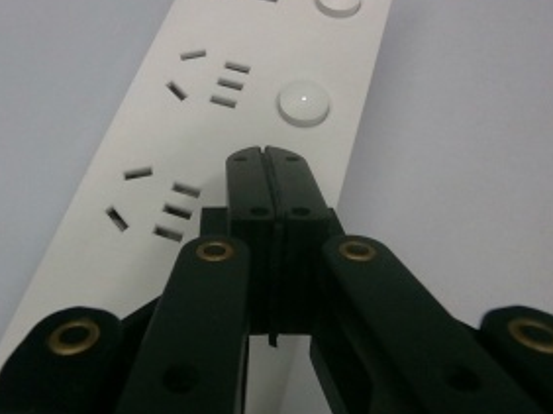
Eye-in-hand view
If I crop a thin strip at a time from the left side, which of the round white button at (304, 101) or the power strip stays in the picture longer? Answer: the round white button
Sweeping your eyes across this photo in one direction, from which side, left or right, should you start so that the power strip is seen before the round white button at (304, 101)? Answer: left
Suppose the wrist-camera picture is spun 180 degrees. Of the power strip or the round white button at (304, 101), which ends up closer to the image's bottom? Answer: the round white button
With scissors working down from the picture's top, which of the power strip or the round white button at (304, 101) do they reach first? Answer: the round white button
